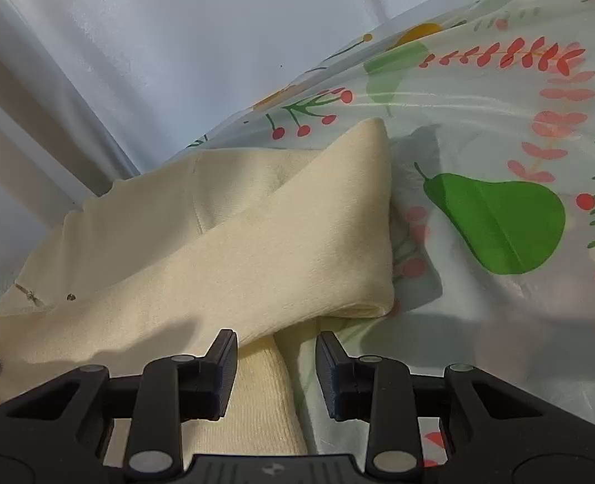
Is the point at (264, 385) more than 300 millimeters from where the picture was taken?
no
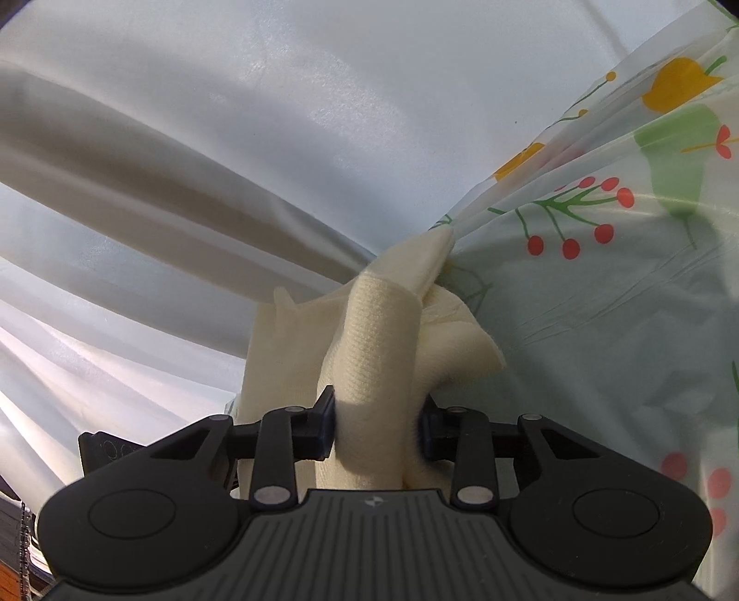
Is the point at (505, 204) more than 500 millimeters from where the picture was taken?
no
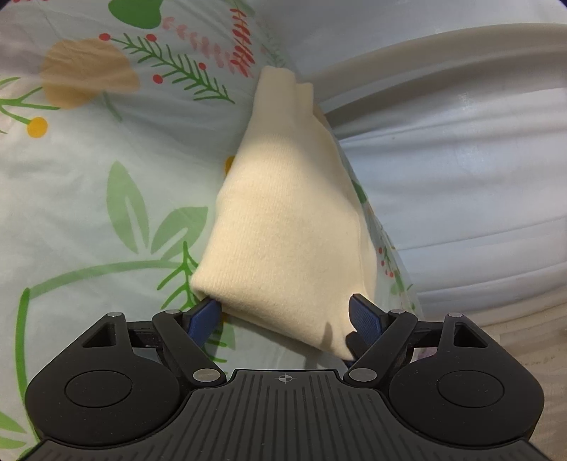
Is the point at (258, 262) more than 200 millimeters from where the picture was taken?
no
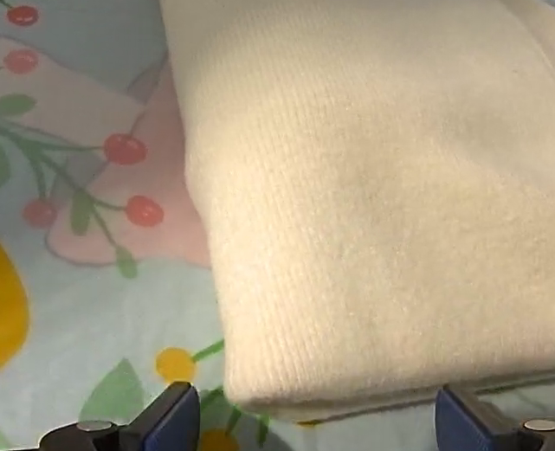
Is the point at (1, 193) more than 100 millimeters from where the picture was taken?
yes
